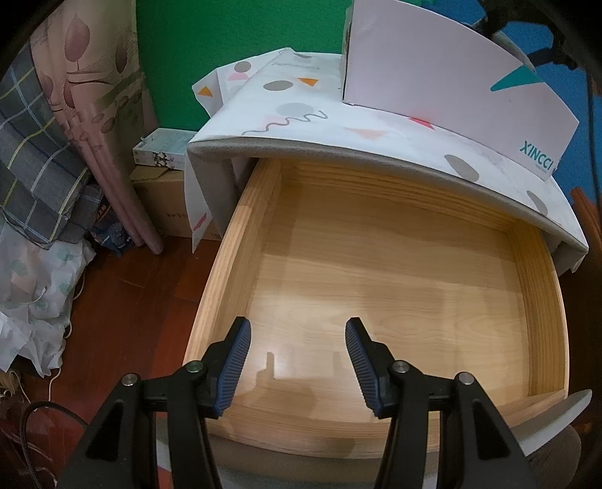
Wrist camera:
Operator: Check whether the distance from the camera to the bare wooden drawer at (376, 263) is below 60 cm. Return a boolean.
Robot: true
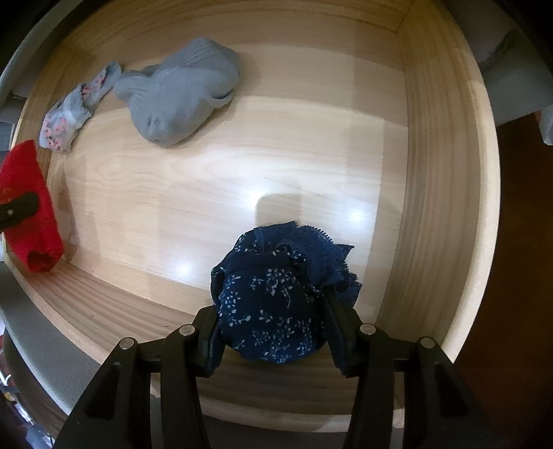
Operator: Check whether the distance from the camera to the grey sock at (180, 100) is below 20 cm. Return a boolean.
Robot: true
